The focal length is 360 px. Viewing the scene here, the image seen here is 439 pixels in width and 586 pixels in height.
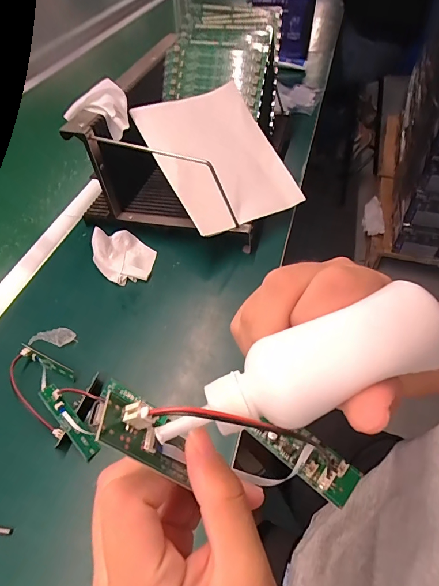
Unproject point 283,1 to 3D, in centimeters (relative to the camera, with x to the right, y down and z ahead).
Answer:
(16.8, -77.1, 95.9)

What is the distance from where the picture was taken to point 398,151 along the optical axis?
6.170ft

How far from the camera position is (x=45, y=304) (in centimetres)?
49.8

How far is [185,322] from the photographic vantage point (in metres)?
0.477

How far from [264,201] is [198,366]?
292 mm

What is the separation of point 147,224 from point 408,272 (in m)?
1.210

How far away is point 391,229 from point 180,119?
3.783ft

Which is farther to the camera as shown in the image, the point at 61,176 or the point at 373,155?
the point at 373,155

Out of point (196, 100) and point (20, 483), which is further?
point (196, 100)

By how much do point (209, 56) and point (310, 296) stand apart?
61.9 cm

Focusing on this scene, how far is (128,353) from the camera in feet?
1.461

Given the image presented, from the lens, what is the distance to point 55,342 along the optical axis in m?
0.452

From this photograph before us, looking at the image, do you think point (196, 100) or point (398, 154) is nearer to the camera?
point (196, 100)

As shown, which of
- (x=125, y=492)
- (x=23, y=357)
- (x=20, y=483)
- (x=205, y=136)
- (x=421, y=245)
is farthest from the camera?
(x=421, y=245)

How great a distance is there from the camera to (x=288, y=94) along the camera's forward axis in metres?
0.900

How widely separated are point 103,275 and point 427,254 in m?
1.263

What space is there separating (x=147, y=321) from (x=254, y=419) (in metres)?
0.366

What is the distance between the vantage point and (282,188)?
0.574 meters

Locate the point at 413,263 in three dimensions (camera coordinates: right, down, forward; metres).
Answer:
(0.751, -0.115, 1.403)

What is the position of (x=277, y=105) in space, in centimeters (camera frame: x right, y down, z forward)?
(12.7, -40.6, 78.8)

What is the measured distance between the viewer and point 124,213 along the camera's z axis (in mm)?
578

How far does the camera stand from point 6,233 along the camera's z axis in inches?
23.76

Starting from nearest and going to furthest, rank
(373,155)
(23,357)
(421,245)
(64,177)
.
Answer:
(23,357), (64,177), (421,245), (373,155)
